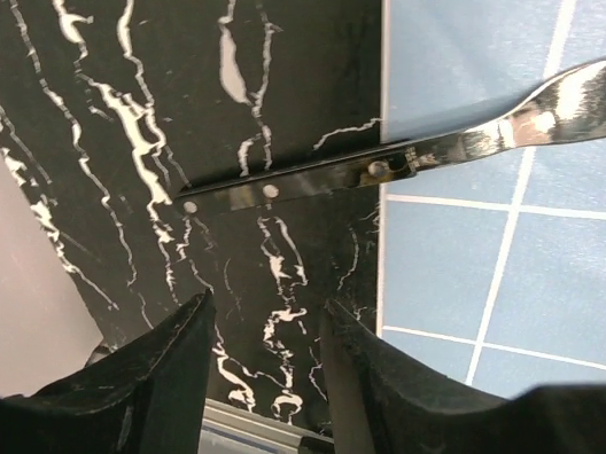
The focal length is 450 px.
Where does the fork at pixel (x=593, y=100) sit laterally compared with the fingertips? Maybe 9.5 centimeters right.
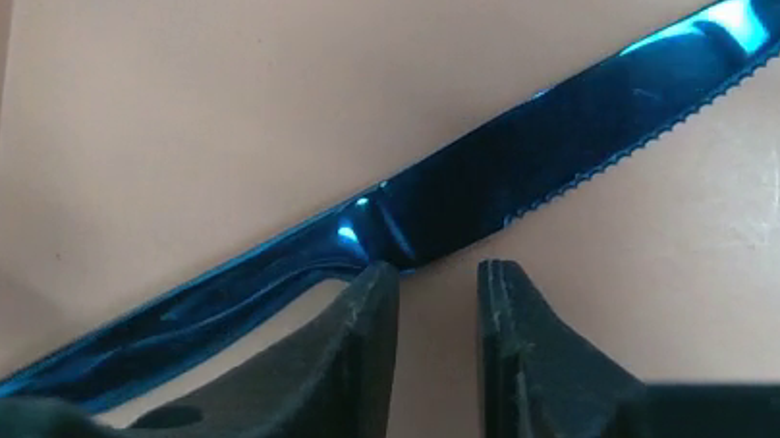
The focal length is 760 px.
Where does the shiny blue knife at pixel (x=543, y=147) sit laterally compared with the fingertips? Maybe 2.1 centimeters right.
